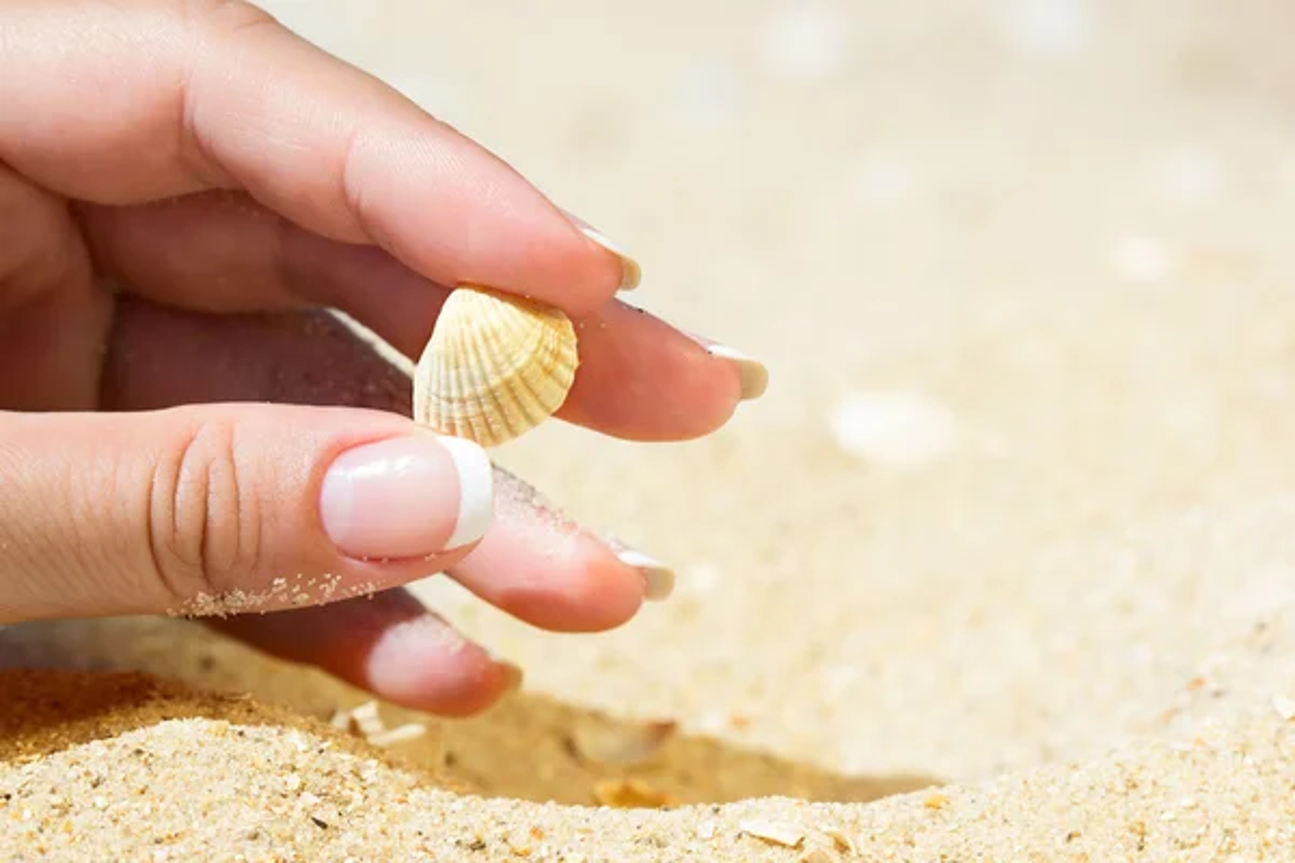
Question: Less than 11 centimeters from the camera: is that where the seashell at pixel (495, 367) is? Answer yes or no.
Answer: no

